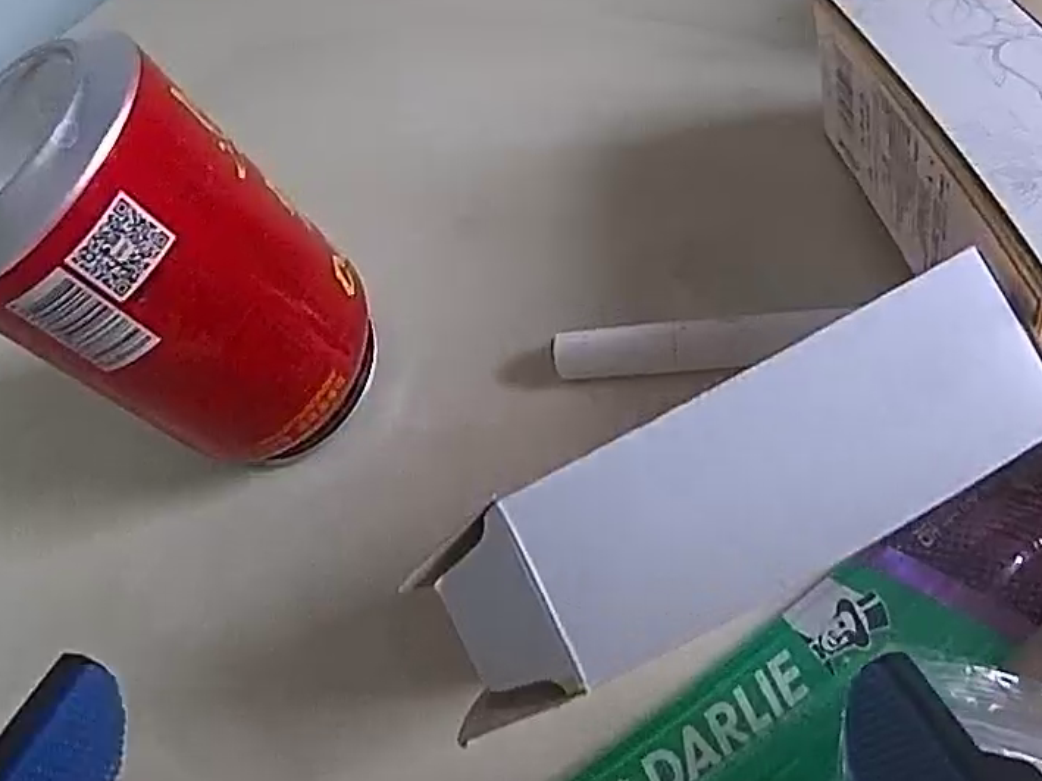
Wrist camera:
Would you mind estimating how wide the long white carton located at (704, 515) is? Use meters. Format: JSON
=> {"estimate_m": 0.04}
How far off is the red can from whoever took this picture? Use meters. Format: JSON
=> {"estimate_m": 0.15}
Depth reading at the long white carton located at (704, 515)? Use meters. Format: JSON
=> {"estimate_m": 0.14}
